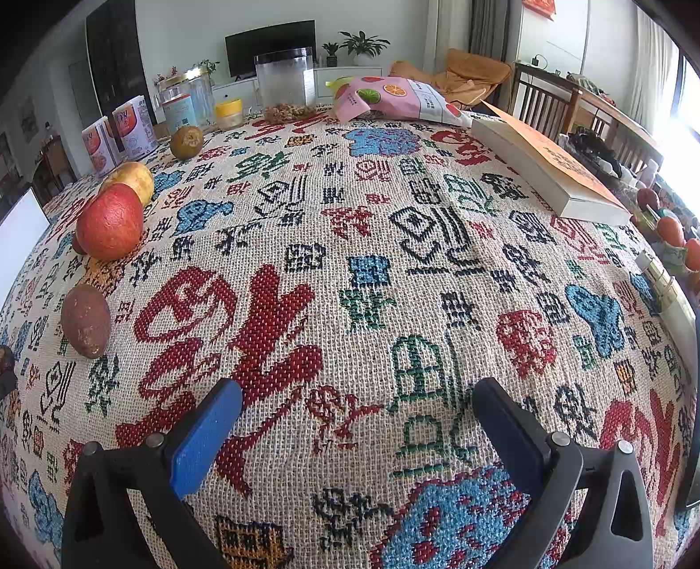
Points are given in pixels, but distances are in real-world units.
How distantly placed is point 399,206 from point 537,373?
137mm

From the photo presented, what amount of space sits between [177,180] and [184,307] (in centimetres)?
20.6

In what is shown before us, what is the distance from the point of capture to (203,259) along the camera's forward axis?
160 millimetres

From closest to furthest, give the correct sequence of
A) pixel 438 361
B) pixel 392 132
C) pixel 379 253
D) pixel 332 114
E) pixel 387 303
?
pixel 438 361 < pixel 387 303 < pixel 379 253 < pixel 392 132 < pixel 332 114

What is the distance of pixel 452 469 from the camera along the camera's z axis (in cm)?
8.5

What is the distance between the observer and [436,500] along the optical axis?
7.6cm

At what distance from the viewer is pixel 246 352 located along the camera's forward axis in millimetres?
122

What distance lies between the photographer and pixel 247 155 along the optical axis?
0.28 metres

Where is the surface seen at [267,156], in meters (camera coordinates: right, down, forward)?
(-0.090, -0.142, 0.268)

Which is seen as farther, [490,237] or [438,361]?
[490,237]

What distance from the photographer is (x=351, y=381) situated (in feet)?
0.37

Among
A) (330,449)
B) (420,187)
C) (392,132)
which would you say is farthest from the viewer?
(392,132)

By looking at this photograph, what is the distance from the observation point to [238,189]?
0.717 feet

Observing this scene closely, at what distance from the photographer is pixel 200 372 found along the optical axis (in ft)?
0.38

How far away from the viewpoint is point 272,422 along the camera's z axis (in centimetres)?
10.0

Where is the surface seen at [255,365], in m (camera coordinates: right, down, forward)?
(-0.044, 0.037, 0.118)

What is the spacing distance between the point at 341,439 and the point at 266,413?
0.03m

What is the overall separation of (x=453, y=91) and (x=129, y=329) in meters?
1.78

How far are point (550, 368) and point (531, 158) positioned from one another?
221 millimetres

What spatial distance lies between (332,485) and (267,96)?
0.45 metres

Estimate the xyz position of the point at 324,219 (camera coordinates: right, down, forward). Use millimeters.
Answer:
(-16, -42, 172)

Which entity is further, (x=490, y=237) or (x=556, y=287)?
(x=490, y=237)

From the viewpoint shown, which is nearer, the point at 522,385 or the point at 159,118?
the point at 522,385
